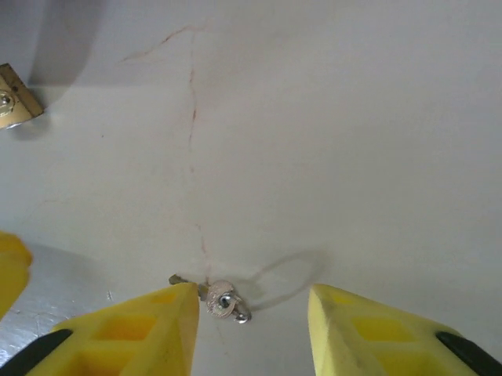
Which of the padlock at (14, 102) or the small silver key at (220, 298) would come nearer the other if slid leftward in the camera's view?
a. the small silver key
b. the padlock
a.
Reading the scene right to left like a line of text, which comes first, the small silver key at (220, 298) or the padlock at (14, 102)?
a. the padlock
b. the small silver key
b.
